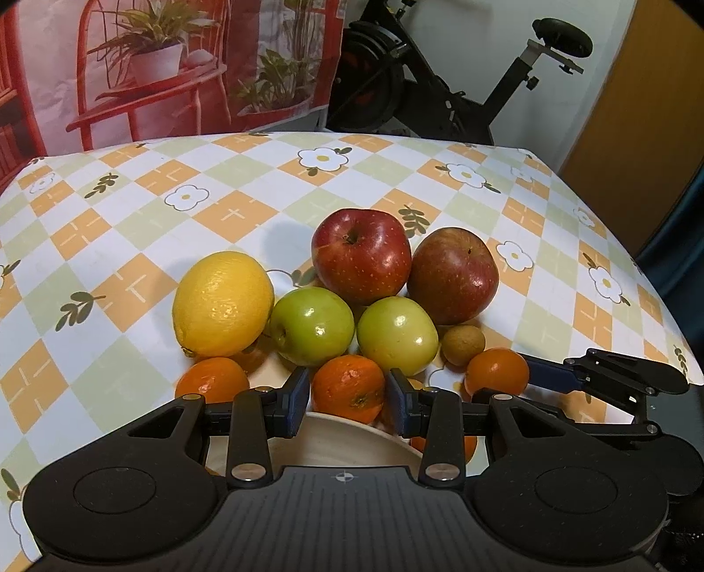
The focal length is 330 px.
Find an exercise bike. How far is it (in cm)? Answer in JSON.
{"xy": [440, 101], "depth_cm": 91.7}
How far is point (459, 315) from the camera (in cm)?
20.3
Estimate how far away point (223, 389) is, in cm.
15.0
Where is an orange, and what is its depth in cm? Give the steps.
Location: (349, 387)
Edge pixels: (341, 417), (357, 355)
Apparent size = √((357 − 341)² + (417 − 355)²) = 64 px
True size ≈ 3.3 cm
Distance from the camera = focal length × true size ÷ apparent size = 330 × 3.3 ÷ 64 = 17.0 cm
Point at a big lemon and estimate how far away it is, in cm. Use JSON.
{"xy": [221, 303], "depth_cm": 15.8}
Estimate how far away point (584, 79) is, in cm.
78.9
